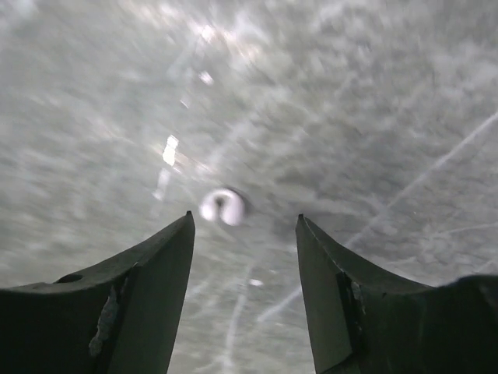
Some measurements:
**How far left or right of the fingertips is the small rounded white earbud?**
left by 17 mm

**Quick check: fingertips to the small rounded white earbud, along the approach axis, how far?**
42 mm

